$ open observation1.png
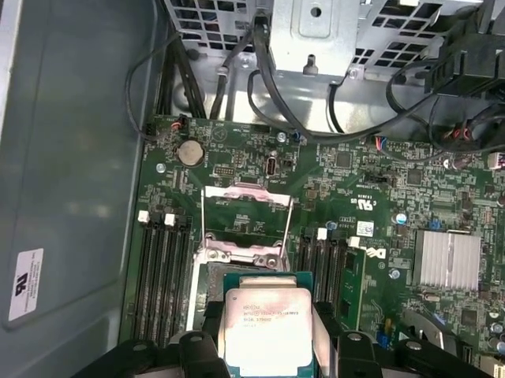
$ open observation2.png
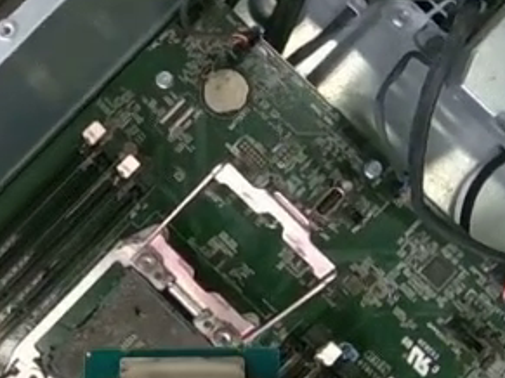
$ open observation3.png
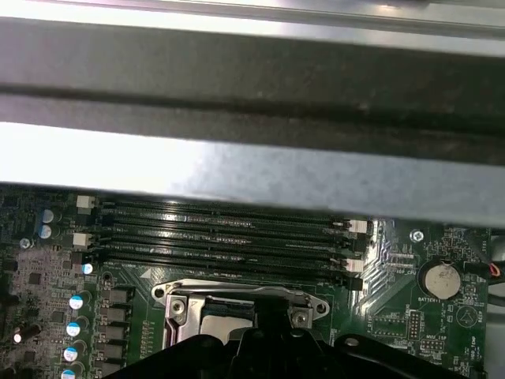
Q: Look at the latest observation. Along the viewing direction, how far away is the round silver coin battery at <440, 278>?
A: about 6.9 inches
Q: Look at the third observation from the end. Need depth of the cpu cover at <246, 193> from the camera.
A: about 9.7 inches
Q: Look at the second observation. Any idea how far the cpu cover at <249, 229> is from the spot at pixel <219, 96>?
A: about 2.4 inches
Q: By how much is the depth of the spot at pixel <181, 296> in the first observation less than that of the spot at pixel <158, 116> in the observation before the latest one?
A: 2.4 inches
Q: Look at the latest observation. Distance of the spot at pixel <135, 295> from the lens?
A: about 7.1 inches
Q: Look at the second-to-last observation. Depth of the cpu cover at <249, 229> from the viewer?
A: about 12.2 inches
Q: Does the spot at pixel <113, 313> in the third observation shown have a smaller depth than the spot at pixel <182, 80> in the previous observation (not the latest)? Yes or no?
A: yes
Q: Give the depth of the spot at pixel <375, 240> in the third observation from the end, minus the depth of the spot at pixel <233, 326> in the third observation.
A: 3.0 inches
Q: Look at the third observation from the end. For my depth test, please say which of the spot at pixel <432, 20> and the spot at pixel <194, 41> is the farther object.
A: the spot at pixel <194, 41>
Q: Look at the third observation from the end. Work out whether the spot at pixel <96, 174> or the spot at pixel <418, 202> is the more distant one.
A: the spot at pixel <418, 202>
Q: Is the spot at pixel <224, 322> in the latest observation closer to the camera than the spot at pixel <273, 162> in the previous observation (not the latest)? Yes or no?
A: yes
